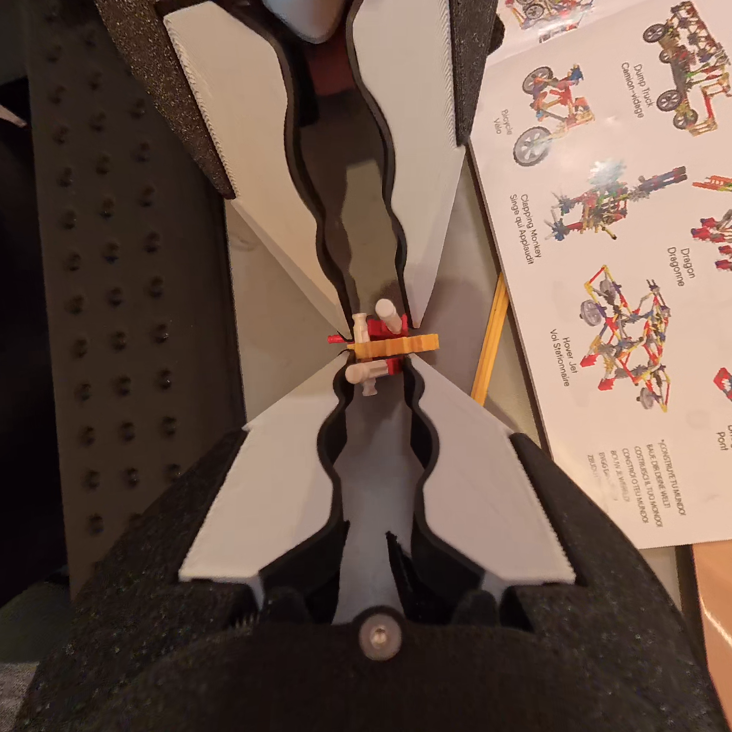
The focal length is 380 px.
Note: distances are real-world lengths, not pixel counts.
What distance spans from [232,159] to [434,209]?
6.1cm

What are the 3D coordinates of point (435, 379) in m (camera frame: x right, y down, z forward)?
(0.022, 0.005, 0.115)

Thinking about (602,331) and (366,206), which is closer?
(602,331)

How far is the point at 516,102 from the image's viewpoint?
15.1cm

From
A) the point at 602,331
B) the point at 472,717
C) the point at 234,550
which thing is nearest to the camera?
the point at 472,717

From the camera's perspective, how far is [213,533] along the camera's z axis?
6.8cm

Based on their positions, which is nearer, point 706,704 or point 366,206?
point 706,704

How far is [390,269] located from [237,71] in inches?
3.46

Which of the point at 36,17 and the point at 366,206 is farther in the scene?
the point at 36,17

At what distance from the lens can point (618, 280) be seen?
0.435 ft

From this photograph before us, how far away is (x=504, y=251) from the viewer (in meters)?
0.146

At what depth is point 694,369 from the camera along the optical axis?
0.400ft

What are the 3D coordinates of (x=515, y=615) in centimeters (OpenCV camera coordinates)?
(2.5, 4.1, 5.8)

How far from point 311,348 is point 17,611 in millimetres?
417

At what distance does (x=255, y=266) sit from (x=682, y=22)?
0.618 ft

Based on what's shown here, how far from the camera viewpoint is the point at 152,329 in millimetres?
182

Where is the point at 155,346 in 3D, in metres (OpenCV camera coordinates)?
(-0.097, -0.008, 0.181)

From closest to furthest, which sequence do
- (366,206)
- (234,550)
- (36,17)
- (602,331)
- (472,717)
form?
(472,717)
(234,550)
(602,331)
(366,206)
(36,17)

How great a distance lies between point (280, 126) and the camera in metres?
0.111

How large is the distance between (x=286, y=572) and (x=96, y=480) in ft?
0.559

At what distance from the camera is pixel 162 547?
66 millimetres

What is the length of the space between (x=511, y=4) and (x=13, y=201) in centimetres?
27.8

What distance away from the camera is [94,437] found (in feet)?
0.610
